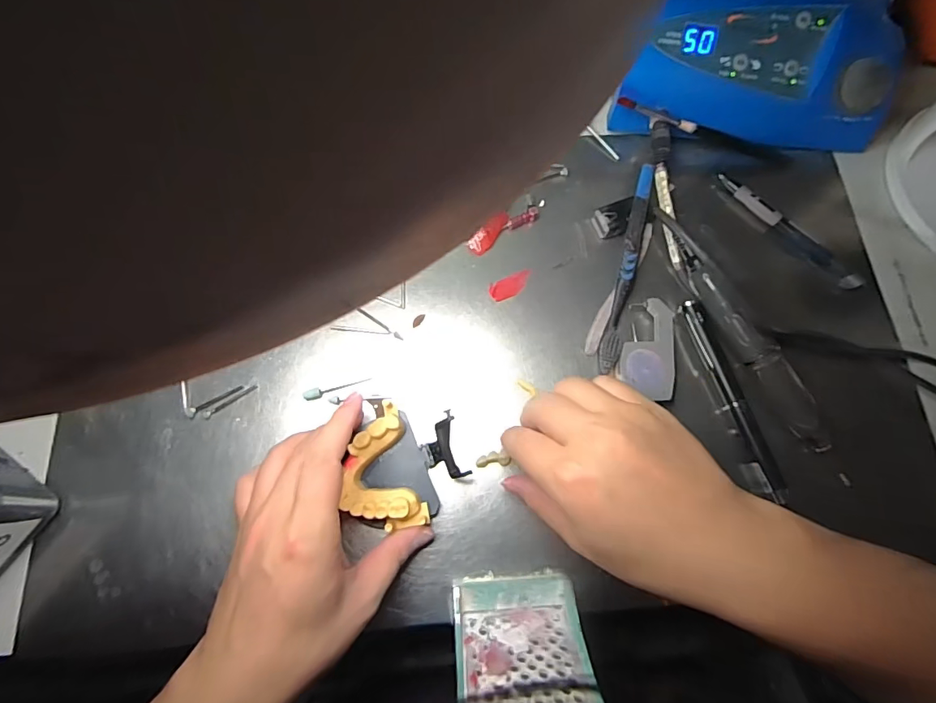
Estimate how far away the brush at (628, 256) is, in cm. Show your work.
Edge pixels: (651, 163), (603, 373)
True size parallel to the image plane ≈ 16.2 cm
Size in the image = √((651 − 603)² + (373 − 163)²) = 215 px
Focal length ≈ 480 px
Distance = focal length × true size / size in the image = 480 × 16.2 / 215 = 36.2 cm
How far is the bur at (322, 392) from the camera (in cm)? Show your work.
Edge pixels: (302, 397), (369, 380)
True size parallel to the image plane ≈ 4.9 cm
Size in the image = √((369 − 302)² + (397 − 380)²) = 69 px
Distance = focal length × true size / size in the image = 480 × 4.9 / 69 = 34.1 cm
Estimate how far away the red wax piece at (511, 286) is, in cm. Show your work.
Edge pixels: (488, 292), (529, 274)
True size parallel to the image plane ≈ 3.4 cm
Size in the image = √((529 − 488)² + (292 − 274)²) = 45 px
Distance = focal length × true size / size in the image = 480 × 3.4 / 45 = 36.3 cm
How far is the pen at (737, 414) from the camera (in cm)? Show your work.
Edge pixels: (680, 303), (776, 503)
True size parallel to the image plane ≈ 15.5 cm
Size in the image = √((776 − 680)² + (503 − 303)²) = 222 px
Distance = focal length × true size / size in the image = 480 × 15.5 / 222 = 33.5 cm
